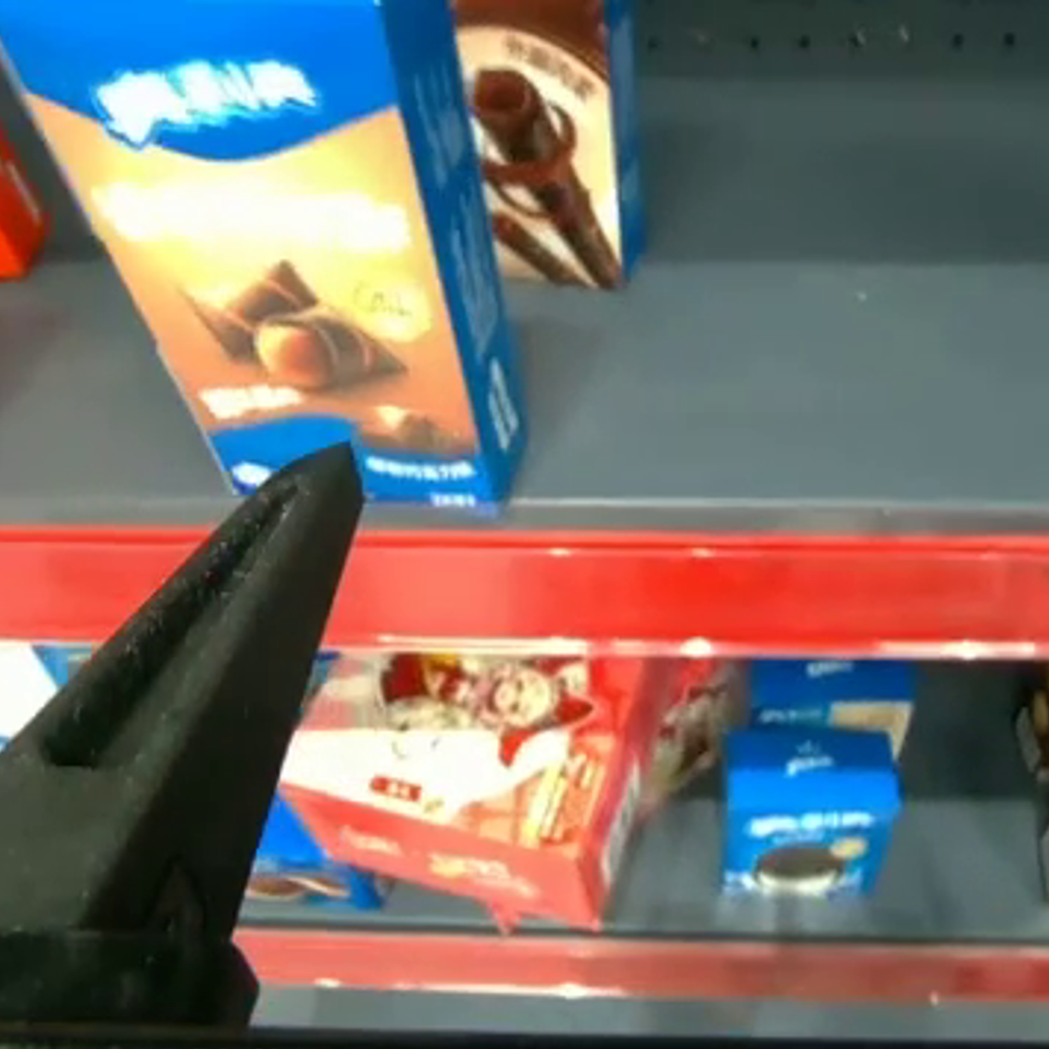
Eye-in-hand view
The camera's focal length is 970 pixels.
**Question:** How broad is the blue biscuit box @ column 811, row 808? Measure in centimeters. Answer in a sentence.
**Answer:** In reality, the blue biscuit box @ column 811, row 808 is 9.7 centimeters wide.

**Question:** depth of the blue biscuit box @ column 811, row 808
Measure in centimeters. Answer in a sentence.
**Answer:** The range from the camera to the blue biscuit box @ column 811, row 808 is 54.5 centimeters.

